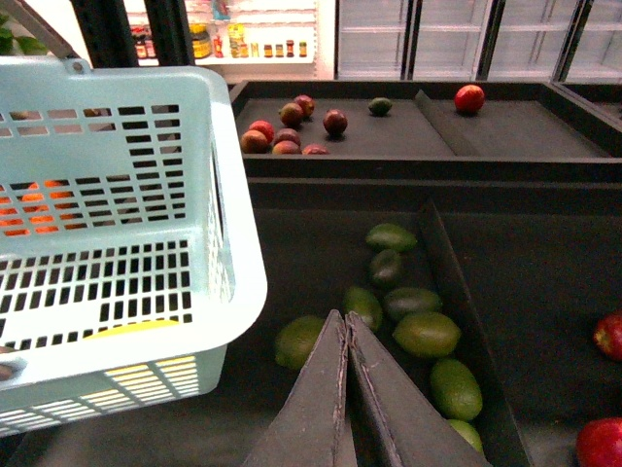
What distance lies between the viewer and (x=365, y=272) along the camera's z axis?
2.308ft

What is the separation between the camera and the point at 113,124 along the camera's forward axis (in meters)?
0.374

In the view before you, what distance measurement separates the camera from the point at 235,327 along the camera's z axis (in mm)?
193

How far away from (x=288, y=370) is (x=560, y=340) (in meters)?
0.412

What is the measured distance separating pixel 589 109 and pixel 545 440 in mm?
1131

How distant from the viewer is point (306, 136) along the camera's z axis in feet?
3.892

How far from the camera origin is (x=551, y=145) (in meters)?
1.115

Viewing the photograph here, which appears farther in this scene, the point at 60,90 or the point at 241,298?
the point at 60,90

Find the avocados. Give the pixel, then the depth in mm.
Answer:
(425, 334), 530 mm

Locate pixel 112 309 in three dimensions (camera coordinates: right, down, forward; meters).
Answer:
(-0.205, 0.074, 0.395)

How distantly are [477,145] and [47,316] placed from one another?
1.100 m

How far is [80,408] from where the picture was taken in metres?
0.286

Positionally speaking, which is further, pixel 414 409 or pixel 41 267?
pixel 41 267

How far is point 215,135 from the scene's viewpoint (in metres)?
0.301

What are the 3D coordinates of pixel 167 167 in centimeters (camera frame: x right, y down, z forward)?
(-15.3, -7.5, 41.1)

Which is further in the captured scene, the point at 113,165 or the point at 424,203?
the point at 424,203

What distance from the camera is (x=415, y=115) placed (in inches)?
53.03

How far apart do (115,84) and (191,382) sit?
0.877ft
